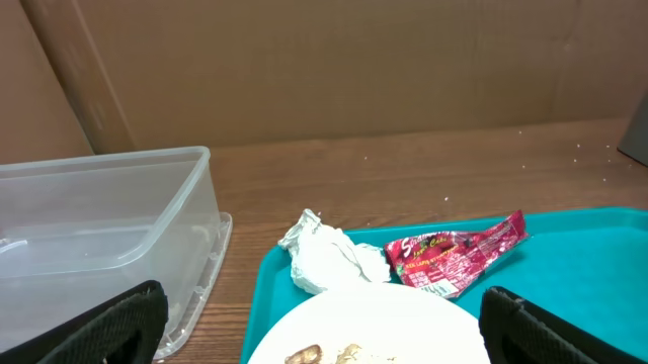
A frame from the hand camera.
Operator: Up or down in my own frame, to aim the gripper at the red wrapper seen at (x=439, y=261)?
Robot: In the gripper's frame, the vertical direction toward the red wrapper seen at (x=439, y=261) is down.
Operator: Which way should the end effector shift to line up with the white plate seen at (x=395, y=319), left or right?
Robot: Going by the photo, right.
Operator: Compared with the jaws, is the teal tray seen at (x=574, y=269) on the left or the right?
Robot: It's right for the teal tray seen at (x=574, y=269).
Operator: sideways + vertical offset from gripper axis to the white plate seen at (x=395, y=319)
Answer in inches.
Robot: It's 2.2 inches to the right and 5.3 inches down in the gripper's frame.
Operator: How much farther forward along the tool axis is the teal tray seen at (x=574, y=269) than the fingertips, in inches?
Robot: The teal tray seen at (x=574, y=269): 6.4 inches.
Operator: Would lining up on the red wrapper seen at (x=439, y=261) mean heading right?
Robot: yes
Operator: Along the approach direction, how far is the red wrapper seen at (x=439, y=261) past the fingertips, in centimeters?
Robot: 16.9 centimeters.
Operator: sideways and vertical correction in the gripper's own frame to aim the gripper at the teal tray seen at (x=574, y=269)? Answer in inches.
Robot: In the gripper's frame, pointing the fingers straight at the teal tray seen at (x=574, y=269) calls for a shift of 9.0 inches to the right and 5.1 inches down.
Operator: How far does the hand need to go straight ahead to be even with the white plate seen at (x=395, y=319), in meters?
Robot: About 0.112 meters, forward only.
